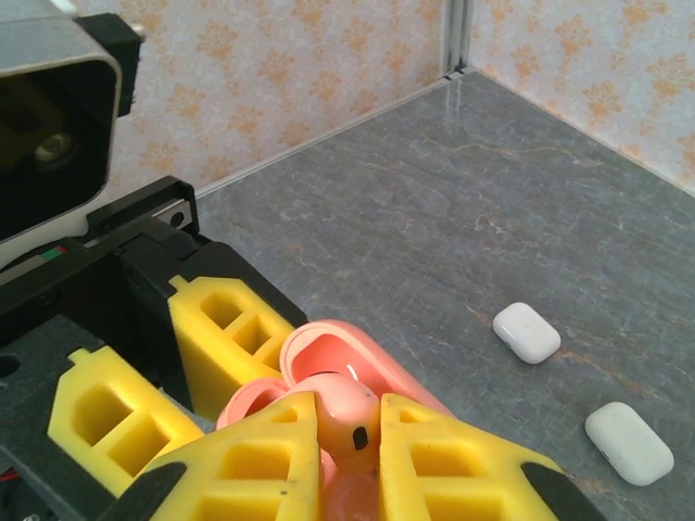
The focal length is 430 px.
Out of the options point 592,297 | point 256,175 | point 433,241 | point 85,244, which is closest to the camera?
point 85,244

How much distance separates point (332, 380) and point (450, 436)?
0.03 m

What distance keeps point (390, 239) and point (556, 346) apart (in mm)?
219

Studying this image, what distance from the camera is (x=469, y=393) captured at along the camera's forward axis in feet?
1.29

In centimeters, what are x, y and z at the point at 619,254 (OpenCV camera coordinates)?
(29.6, -0.3, 46.6)

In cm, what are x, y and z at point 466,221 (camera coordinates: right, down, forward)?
(14.1, -4.3, 52.3)

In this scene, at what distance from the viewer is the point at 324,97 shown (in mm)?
715

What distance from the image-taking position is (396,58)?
737 mm

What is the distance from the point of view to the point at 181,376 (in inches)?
5.12

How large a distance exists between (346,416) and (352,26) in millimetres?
696

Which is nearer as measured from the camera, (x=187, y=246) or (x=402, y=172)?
(x=187, y=246)

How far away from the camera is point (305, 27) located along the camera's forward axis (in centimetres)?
62.2

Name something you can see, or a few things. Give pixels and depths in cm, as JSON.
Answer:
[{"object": "pink earbud", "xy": [345, 413], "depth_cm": 8.2}]

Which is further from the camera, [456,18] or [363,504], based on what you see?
[456,18]

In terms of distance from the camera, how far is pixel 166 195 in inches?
5.62

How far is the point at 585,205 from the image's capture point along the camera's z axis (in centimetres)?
51.5

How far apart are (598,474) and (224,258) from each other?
0.37 metres

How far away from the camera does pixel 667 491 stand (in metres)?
0.33
